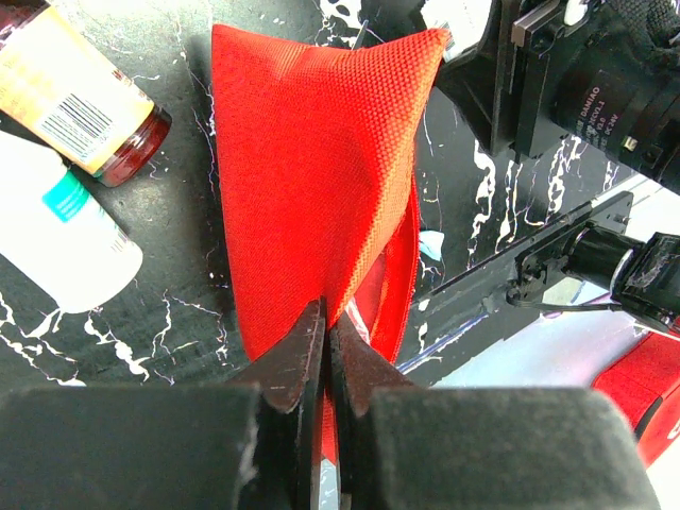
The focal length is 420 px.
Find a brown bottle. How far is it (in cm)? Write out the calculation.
Position in the image: (62, 89)
Edge pixels: (29, 128), (99, 53)
Size in pixels = √((99 − 29)² + (128 − 53)²) = 103 px
Actual size ≈ 4.0 cm
Distance from the camera = focal length × actual size / size in pixels = 420 × 4.0 / 103 = 16.3 cm
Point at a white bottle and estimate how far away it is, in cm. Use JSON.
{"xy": [60, 238], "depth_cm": 17.4}
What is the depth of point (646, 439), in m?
0.68
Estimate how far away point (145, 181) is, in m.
0.22
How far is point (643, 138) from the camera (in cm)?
17.3
